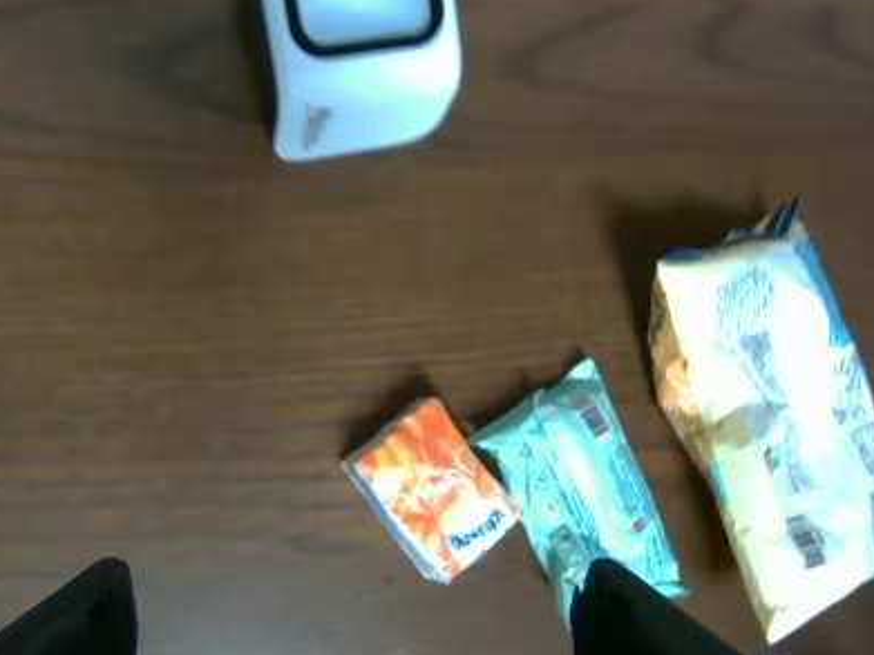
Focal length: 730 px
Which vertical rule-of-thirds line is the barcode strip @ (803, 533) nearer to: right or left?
Right
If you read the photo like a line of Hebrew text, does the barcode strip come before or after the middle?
Before
